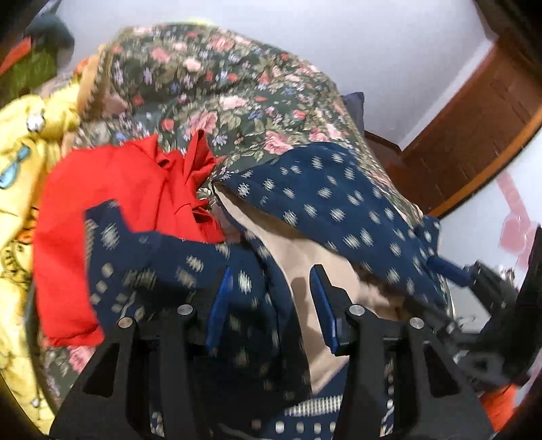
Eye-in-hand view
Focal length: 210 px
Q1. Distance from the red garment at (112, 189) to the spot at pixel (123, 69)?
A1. 238 mm

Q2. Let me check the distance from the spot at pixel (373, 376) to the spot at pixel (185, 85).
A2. 458 mm

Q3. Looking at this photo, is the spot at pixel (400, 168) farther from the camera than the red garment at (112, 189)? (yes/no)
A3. Yes

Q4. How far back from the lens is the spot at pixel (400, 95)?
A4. 1308 mm

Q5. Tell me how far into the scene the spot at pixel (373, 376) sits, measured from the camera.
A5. 41 mm

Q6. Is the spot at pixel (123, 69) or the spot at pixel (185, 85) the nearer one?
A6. The spot at pixel (123, 69)

